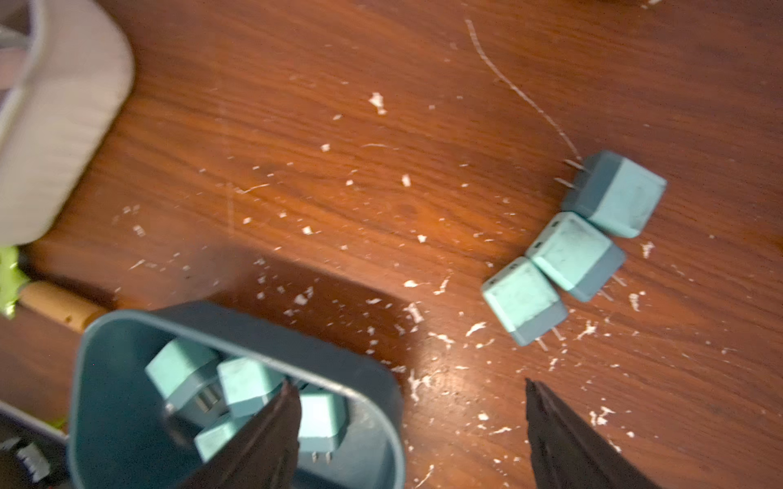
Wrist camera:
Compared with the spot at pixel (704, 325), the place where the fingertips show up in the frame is lower.
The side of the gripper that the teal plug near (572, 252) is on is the right.
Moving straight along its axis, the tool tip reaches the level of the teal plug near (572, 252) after 10 cm.
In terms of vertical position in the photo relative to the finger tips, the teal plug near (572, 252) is further up.
